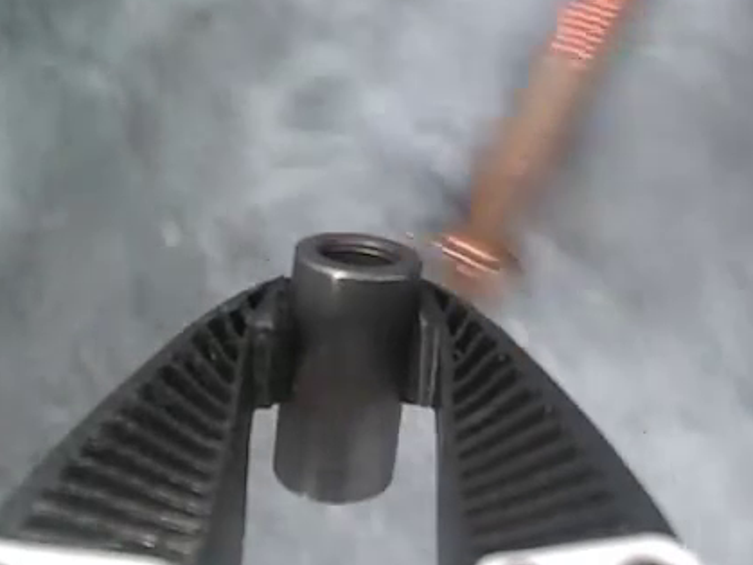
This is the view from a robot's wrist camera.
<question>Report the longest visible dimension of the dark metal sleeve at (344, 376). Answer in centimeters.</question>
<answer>Roughly 4.0 cm</answer>
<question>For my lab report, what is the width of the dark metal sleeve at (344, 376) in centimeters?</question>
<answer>Roughly 1.7 cm</answer>
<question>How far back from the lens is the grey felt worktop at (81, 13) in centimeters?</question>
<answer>Roughly 14.8 cm</answer>
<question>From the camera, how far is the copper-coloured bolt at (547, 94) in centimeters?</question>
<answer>Roughly 14.9 cm</answer>
